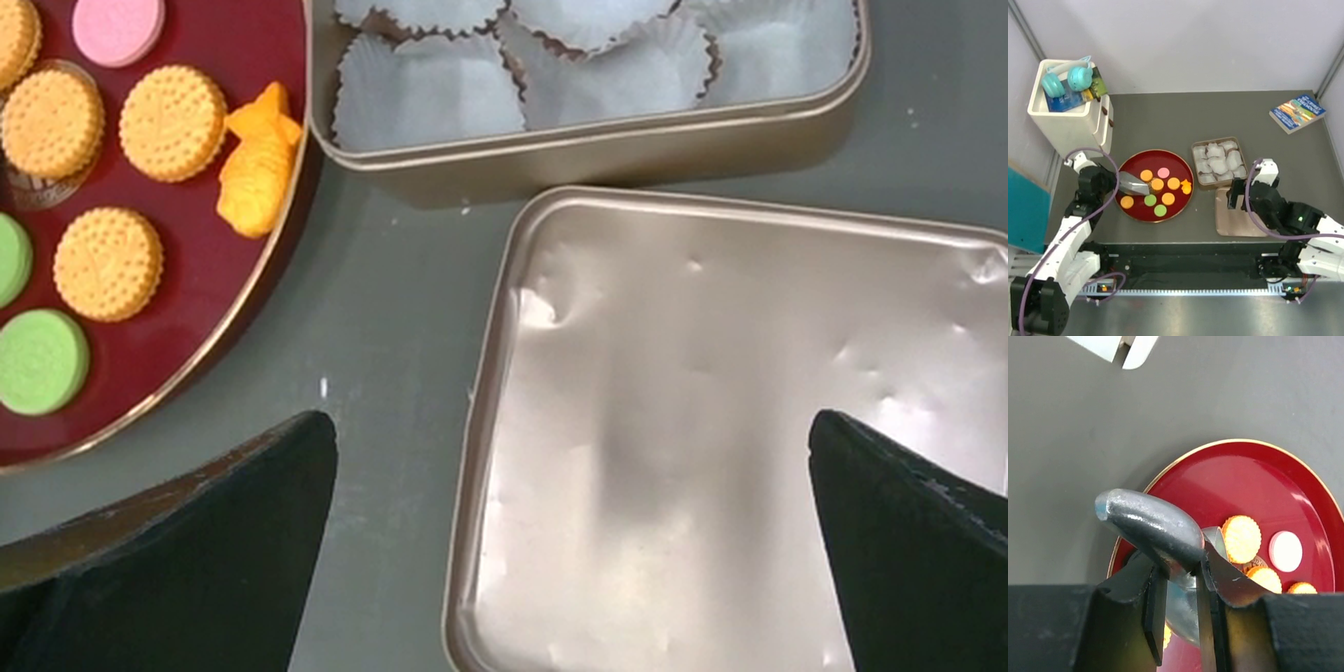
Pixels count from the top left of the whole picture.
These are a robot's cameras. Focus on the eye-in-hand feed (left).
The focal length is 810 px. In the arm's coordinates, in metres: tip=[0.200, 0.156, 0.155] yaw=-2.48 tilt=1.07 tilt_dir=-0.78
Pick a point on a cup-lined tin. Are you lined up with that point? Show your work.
Cup-lined tin: pixel (592, 161)
Where the gripper would land if lowered vertically: (667, 450)
Error right in the picture ~ -0.021 m
Error up in the picture ~ 0.097 m
Picture right, in the arm's axes = (cos(yaw), sin(yaw)) = (cos(-2.48), sin(-2.48)) = (-0.789, -0.614)
Picture up, in the arm's axes = (-sin(yaw), cos(yaw)) = (0.614, -0.789)
Move = error right * picture right + error up * picture up = -0.021 * (-0.789, -0.614) + 0.097 * (0.614, -0.789) = (0.076, -0.064) m
New position = tip + move = (0.200, 0.156) + (0.076, -0.064) = (0.276, 0.092) m
Distance to move = sqrt(0.076**2 + (-0.064)**2) = 0.099 m
Lined up (within 0.02 m)? 0.099 >= 0.02, so no
